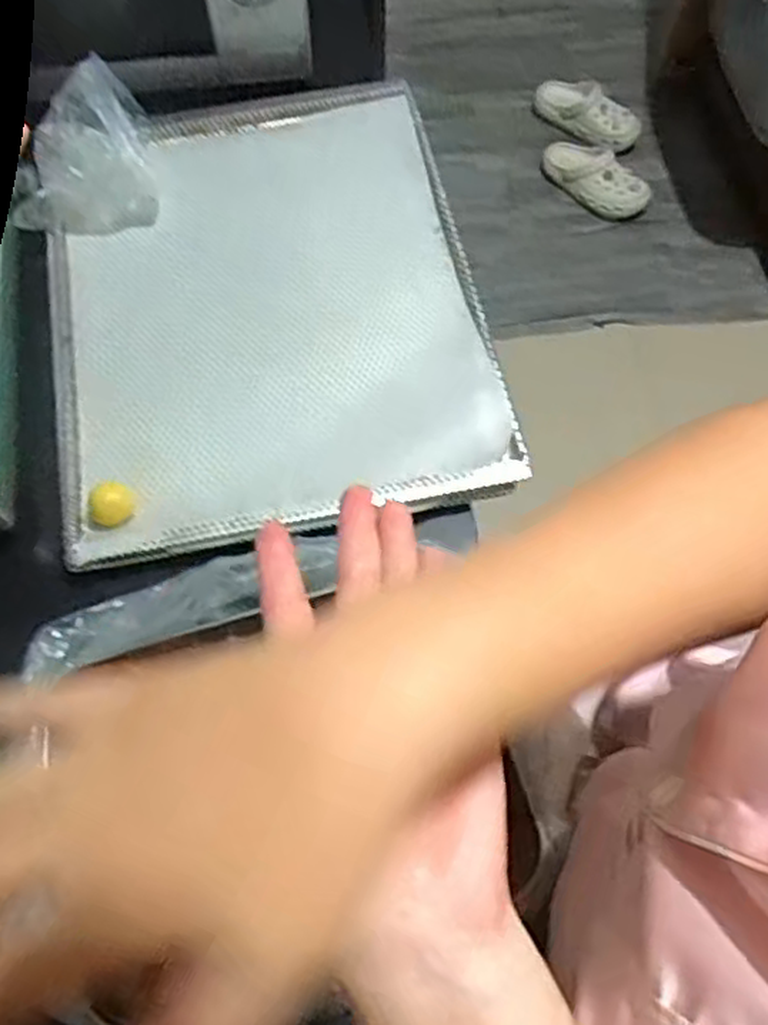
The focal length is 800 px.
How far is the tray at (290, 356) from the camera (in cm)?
60.7
